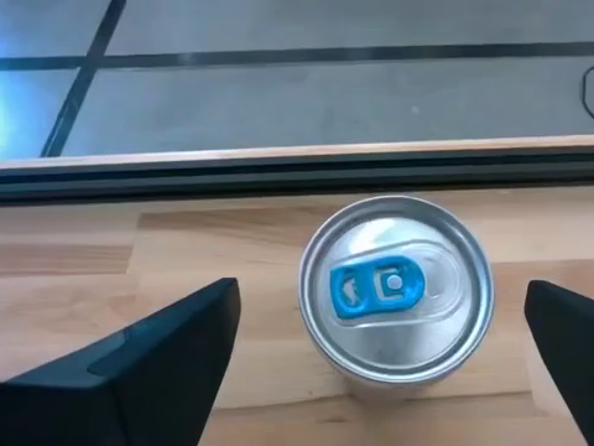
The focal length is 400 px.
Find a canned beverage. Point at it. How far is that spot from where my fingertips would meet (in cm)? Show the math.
Where the fingertips would meet: at (384, 296), depth ≈ 11.0 cm
Canned beverage: at (397, 278), depth ≈ 11.1 cm
Ahead = object depth - fingertip depth = 11.1 - 11.0 = 0.1 cm
Right of the fingertips ≈ 0.4 cm
Down from the fingertips ≈ -0.5 cm
Distance = √(ahead² + right² + down²) = √(0.1² + 0.4² + (-0.5)²) = 0.6 cm
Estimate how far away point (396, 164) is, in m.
0.284
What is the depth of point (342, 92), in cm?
146.6
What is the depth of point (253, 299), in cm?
25.2
